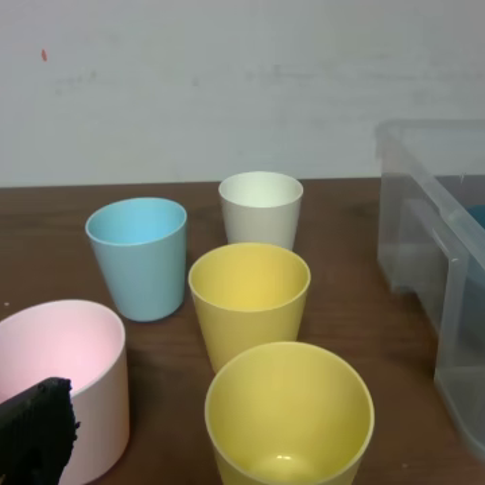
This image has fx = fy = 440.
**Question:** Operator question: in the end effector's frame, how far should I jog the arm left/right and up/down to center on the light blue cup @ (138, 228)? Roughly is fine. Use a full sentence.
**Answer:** Move the gripper 11 centimetres to the left and 8 centimetres down.

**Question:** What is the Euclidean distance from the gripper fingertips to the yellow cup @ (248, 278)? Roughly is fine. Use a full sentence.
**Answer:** Distance from the claw tips to the yellow cup @ (248, 278) is estimated at 22 centimetres.

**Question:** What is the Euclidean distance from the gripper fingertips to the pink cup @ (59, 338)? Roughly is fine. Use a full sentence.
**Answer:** Distance from the claw tips to the pink cup @ (59, 338) is estimated at 21 centimetres.

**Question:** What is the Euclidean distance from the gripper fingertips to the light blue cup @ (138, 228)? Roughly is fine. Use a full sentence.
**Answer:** Distance from the claw tips to the light blue cup @ (138, 228) is estimated at 30 centimetres.

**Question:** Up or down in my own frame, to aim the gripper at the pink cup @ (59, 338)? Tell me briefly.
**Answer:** It's down in the gripper's frame.

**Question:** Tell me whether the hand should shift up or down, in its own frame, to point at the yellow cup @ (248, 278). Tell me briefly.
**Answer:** Go down.

